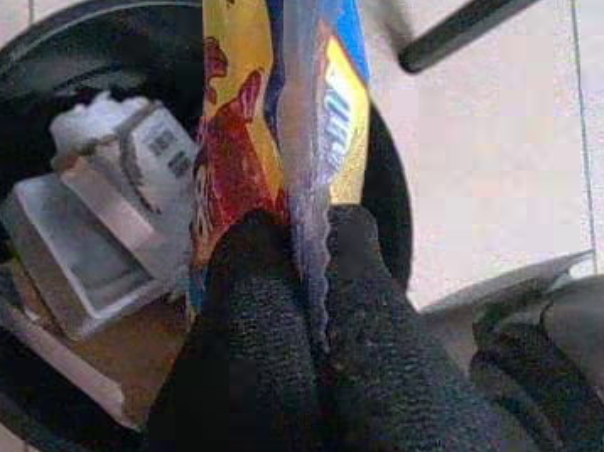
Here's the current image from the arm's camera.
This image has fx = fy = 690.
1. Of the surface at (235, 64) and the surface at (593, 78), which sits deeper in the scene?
surface at (593, 78)
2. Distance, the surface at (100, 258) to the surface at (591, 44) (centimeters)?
60.6
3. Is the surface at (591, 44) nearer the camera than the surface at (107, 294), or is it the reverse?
surface at (107, 294)
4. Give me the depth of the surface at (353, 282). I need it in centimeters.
7.1
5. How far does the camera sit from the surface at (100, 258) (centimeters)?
43.2
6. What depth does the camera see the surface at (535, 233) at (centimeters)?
74.5
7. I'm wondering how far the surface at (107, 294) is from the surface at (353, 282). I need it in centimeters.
37.5
